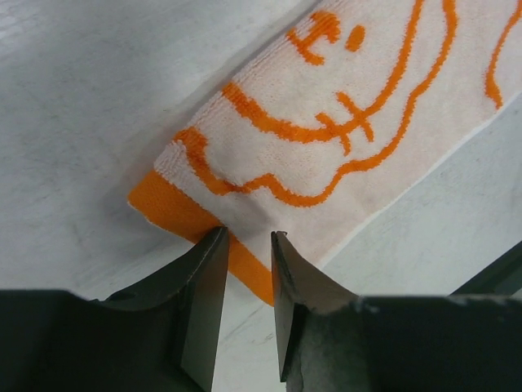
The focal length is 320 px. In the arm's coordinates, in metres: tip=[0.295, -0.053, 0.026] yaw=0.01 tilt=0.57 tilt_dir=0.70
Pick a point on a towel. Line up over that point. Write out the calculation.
Towel: pixel (352, 105)
Where the gripper would land: (243, 230)
Gap right in the picture ≈ 0.055 m
Gap up in the picture ≈ 0.053 m
Picture right, in the arm's axes = (cos(yaw), sin(yaw)) = (cos(0.01), sin(0.01)) = (1.000, 0.010)
Picture up, in the arm's axes = (-sin(yaw), cos(yaw)) = (-0.010, 1.000)
Move = gap right × picture right + gap up × picture up = 0.055 × (1.000, 0.010) + 0.053 × (-0.010, 1.000) = (0.054, 0.054) m
Goal = tip + move = (0.295, -0.053) + (0.054, 0.054) = (0.349, 0.001) m
Length of the move = √(0.054² + 0.054²) = 0.076 m
Already lined up (within 0.02 m)? 0.076 ≥ 0.02, so no
